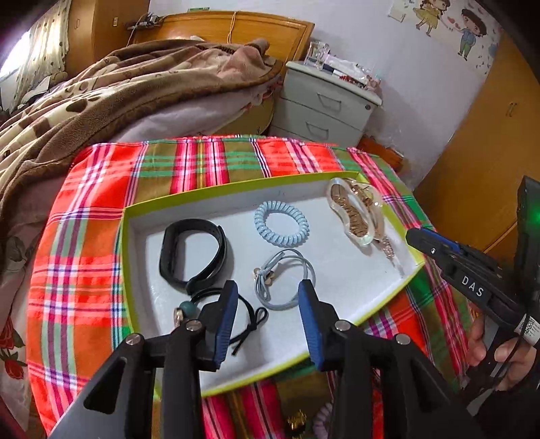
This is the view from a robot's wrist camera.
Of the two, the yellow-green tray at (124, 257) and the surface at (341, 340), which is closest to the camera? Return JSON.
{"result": "surface at (341, 340)"}

